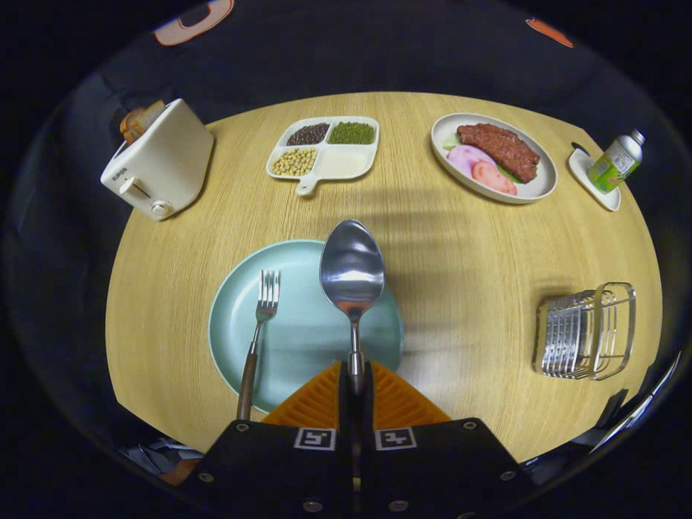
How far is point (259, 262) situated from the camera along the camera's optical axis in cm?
26.8

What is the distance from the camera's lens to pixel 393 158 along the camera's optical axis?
1.074 feet

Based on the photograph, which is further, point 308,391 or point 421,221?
point 421,221

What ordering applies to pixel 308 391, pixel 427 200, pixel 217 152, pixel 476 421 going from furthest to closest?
pixel 217 152, pixel 427 200, pixel 308 391, pixel 476 421

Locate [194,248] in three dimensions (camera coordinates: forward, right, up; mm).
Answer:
(327, -236, 21)

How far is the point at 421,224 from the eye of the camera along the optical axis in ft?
0.919

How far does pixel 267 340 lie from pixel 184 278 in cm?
18.3

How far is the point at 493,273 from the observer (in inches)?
9.55

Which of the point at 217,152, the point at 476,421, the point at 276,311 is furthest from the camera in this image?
the point at 217,152

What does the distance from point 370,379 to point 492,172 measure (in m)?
0.326

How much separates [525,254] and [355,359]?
0.256m

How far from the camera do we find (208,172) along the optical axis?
388 mm

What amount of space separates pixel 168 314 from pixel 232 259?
154mm

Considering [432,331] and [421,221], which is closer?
[432,331]

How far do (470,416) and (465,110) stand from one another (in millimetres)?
597

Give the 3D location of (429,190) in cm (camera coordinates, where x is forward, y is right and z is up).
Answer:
(29.6, 11.0, 10.5)

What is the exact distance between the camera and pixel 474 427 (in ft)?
0.184

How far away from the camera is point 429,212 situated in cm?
28.4

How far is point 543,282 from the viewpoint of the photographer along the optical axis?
225 millimetres

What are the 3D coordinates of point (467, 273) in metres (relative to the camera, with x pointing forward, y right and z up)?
(0.249, 0.136, -0.017)

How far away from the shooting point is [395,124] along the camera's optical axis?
14.29 inches

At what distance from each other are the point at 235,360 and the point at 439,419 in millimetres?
239

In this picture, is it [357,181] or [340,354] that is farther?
[357,181]
